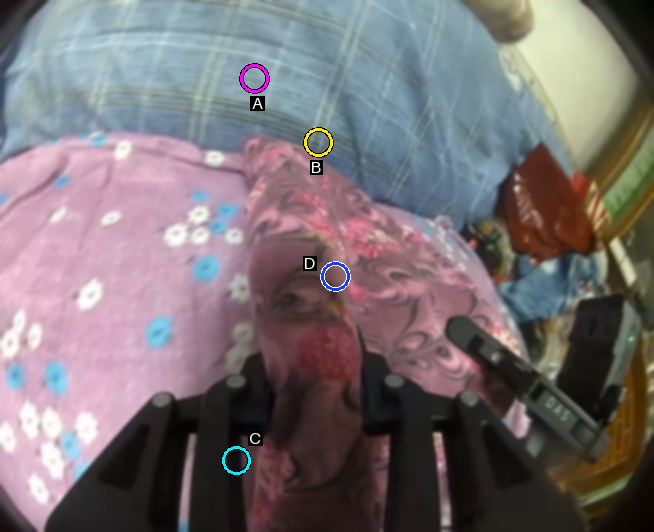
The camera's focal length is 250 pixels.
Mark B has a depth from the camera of 33 cm.
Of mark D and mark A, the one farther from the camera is mark A.
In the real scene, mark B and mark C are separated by 36 cm, point to point.
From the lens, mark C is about 5 cm away.
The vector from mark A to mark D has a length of 30 cm.
